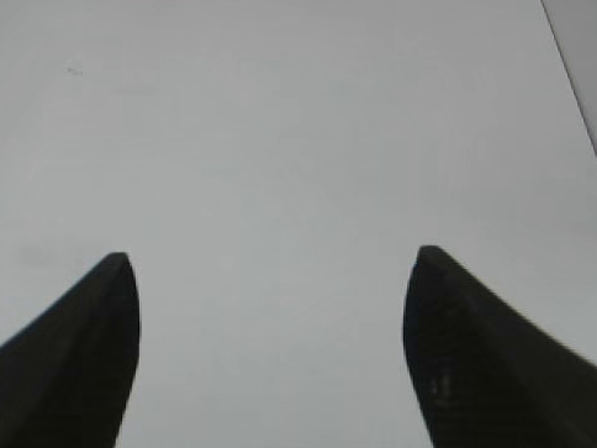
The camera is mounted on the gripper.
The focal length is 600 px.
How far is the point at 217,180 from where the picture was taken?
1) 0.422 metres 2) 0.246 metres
1

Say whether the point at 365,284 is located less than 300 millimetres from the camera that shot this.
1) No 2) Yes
1

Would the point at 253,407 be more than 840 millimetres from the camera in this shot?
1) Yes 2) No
2

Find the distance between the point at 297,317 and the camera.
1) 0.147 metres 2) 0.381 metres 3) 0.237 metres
2

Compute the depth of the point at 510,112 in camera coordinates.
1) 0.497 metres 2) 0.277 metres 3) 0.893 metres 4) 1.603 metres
1

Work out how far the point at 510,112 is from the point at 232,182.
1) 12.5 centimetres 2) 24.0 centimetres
2

